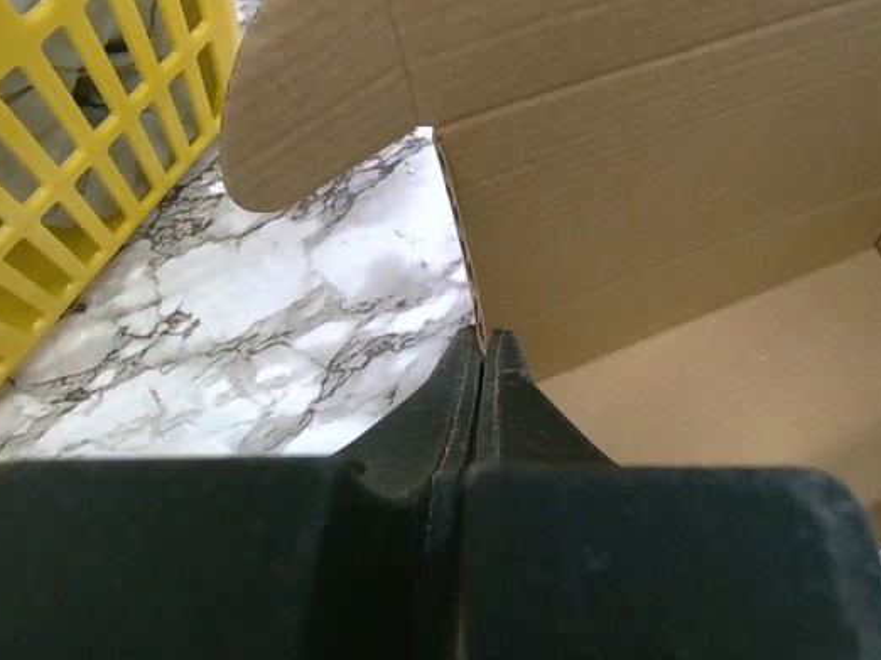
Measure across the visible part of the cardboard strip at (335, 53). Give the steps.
True size: about 2.8 cm
Endpoints: (229, 80), (395, 39)
Apparent size = sqrt((395 - 229)^2 + (80 - 39)^2) = 171 px
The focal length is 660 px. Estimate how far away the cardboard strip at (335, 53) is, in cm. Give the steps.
Depth = focal length * true size / apparent size = 660 * 2.8 / 171 = 10.8 cm
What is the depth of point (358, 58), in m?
0.11
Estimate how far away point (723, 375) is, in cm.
25.6
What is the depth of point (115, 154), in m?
0.22
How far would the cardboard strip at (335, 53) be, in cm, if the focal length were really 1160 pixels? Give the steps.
Depth = focal length * true size / apparent size = 1160 * 2.8 / 171 = 19.0 cm
